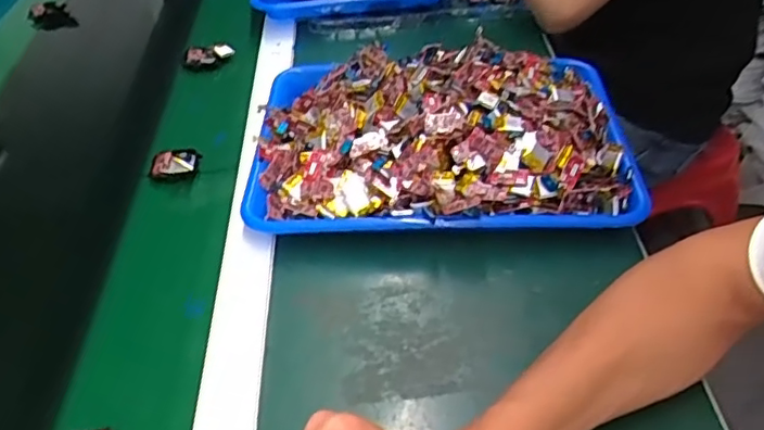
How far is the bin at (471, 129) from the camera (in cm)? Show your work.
Edge pixels: (241, 206), (650, 196)
True size ≈ 37.0 cm
Apparent size = sqrt((650 - 241)^2 + (206 - 196)^2) = 409 px
Focal length ≈ 660 px
Distance from the camera = focal length * true size / apparent size = 660 * 37.0 / 409 = 59.7 cm
